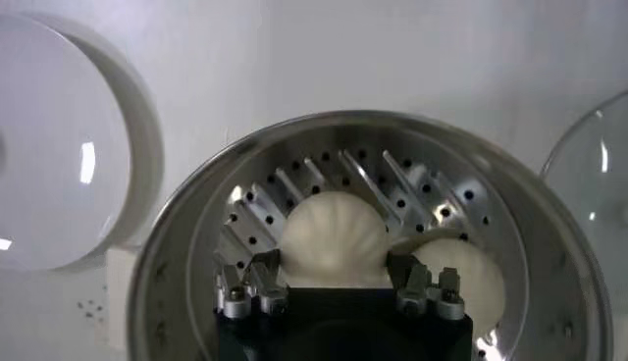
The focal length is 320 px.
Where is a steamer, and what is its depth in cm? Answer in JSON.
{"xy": [183, 260], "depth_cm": 25.7}
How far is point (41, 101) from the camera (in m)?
0.40
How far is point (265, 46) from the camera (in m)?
0.38
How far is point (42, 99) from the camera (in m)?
0.40
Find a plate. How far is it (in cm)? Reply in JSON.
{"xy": [49, 148], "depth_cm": 41.3}
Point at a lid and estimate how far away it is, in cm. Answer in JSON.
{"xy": [601, 186], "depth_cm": 38.0}
